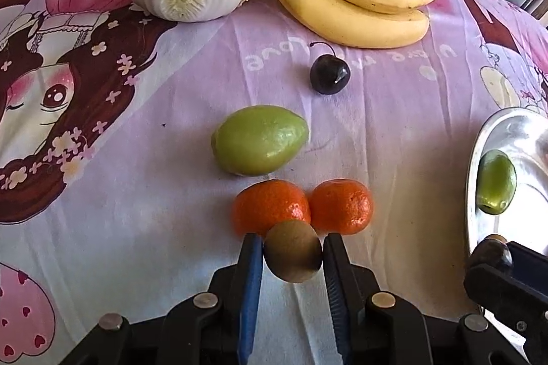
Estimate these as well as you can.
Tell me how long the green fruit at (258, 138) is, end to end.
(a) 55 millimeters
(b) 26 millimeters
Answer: a
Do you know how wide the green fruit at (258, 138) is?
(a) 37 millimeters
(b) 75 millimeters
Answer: a
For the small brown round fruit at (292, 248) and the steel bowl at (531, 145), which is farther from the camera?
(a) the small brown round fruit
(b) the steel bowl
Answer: b
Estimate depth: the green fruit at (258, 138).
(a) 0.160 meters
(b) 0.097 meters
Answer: a
